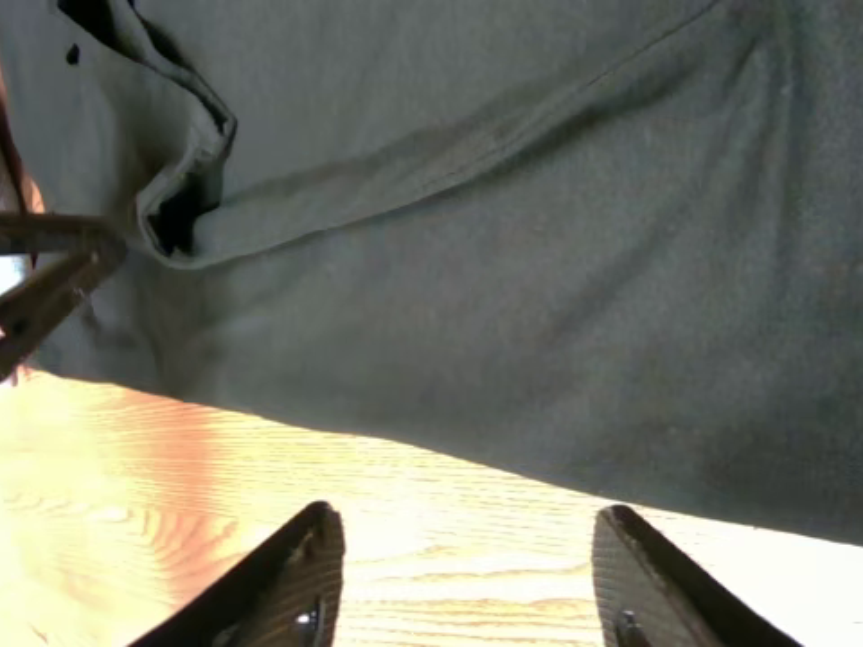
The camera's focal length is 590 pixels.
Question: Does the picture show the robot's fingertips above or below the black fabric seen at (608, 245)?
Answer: Below

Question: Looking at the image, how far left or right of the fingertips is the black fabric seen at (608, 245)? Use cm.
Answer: Right: 4.2 cm

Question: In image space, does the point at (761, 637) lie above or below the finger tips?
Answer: Below

